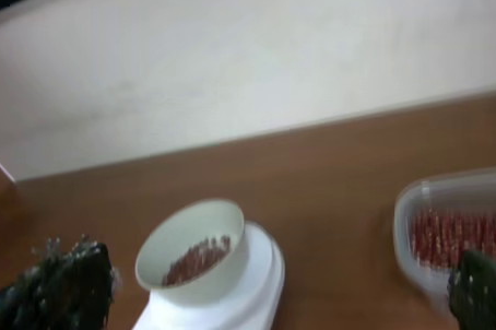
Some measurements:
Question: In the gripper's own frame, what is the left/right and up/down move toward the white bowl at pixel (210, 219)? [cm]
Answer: 9.3 cm to the left; 19.8 cm down

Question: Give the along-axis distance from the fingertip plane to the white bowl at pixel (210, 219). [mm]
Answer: 269 mm

